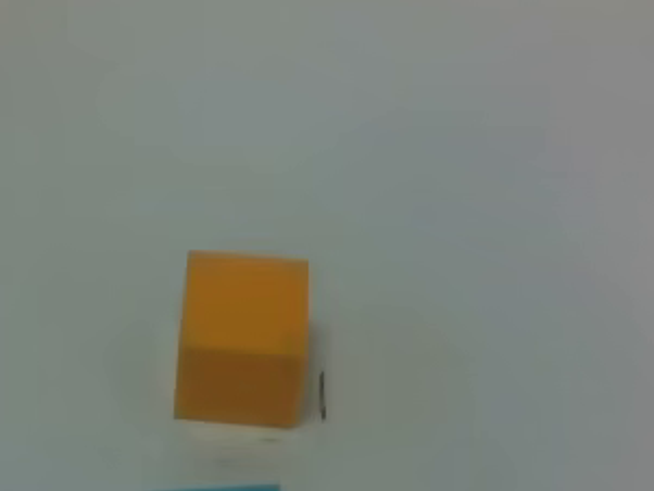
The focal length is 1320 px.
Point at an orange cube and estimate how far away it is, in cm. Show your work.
Position in the image: (244, 344)
Opposite edges: (238, 421), (251, 257)
Apparent size = √((251 - 238)² + (421 - 257)²) = 165 px
True size ≈ 5.3 cm
Depth = focal length · true size / apparent size = 1320 · 5.3 / 165 = 42.4 cm
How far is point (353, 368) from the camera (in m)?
0.450
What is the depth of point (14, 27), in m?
0.557
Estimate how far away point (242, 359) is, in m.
0.406
